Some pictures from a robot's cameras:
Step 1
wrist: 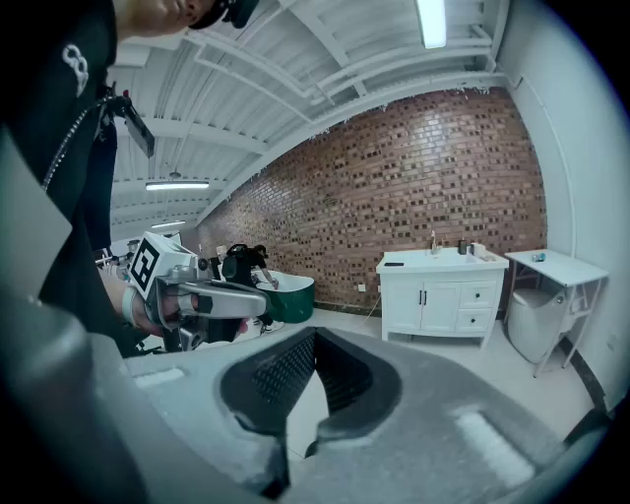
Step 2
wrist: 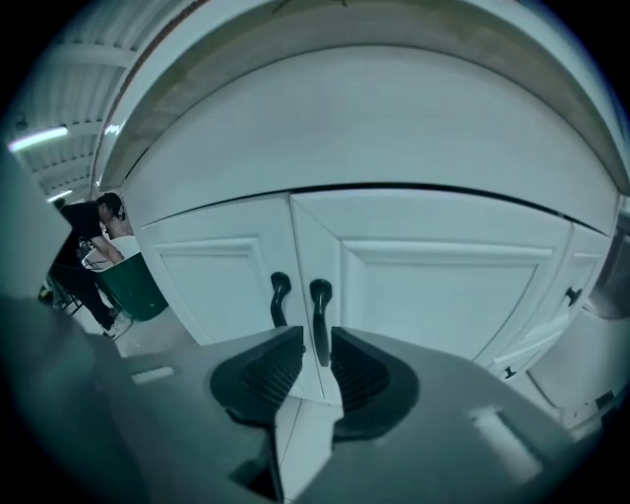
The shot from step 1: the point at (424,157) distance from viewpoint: 3.6 feet.
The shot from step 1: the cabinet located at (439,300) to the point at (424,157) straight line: 4.3 feet.
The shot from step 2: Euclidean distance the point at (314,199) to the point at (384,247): 0.2 feet.
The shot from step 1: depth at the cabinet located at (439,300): 3.0 feet.
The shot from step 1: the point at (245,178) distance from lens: 8.8 feet.
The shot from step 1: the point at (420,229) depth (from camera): 4.3 feet.
